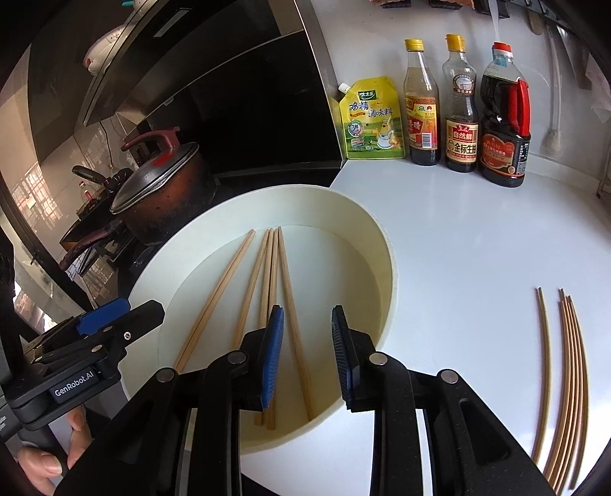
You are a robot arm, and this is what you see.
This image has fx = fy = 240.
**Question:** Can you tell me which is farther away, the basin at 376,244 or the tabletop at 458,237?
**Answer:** The tabletop is further.

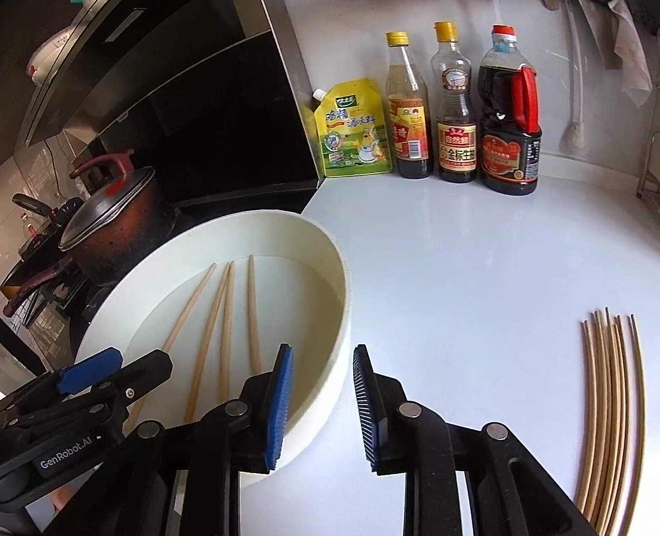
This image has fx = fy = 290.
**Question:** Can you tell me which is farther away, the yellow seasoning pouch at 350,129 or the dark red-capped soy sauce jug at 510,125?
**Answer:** The yellow seasoning pouch is further.

